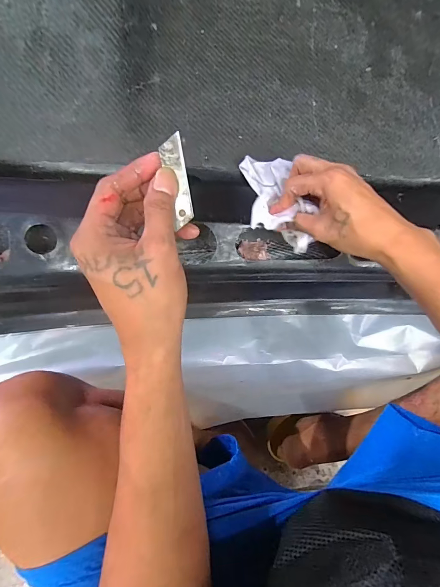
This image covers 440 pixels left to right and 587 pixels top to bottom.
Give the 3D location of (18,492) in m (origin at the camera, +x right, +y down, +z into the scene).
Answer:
(-0.149, 0.147, 0.238)

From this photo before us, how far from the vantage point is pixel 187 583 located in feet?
0.768

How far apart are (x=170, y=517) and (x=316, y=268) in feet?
0.967

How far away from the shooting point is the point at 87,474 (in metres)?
0.253

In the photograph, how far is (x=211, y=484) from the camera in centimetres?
34.9

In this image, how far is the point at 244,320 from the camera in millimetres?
427

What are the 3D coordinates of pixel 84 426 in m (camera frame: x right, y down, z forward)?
(-0.114, 0.111, 0.271)

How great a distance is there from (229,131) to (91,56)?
0.188 meters

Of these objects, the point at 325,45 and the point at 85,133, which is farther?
the point at 325,45

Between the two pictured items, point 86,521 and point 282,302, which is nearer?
point 86,521

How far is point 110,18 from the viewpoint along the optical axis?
393 mm

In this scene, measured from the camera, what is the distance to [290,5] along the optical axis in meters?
0.461

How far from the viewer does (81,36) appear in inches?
15.32

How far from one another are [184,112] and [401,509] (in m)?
0.537

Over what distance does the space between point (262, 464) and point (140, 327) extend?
58.1 cm

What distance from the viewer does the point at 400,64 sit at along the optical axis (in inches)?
18.61

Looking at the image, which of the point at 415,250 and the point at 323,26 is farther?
the point at 323,26

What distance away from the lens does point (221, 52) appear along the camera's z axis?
446 millimetres

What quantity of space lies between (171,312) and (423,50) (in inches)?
22.24

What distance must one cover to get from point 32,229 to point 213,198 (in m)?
0.244

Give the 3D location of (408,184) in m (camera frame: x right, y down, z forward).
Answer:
(0.262, -0.151, 0.448)

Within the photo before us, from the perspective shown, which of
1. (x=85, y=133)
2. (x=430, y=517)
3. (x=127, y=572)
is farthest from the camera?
(x=85, y=133)

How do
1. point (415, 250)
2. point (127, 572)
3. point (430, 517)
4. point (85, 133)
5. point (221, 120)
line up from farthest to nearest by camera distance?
point (221, 120) → point (85, 133) → point (430, 517) → point (415, 250) → point (127, 572)
